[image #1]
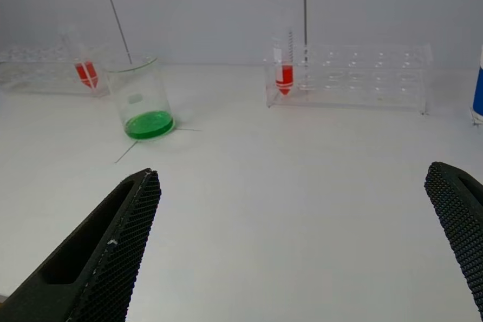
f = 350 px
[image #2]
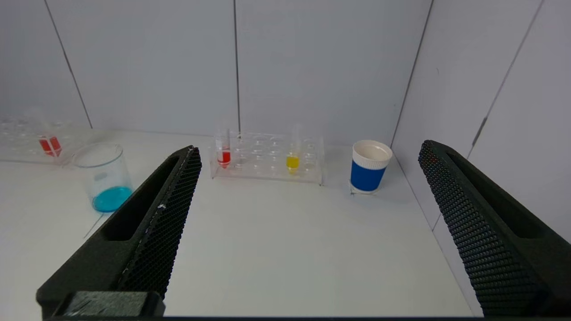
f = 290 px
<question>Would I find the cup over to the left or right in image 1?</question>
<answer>Left</answer>
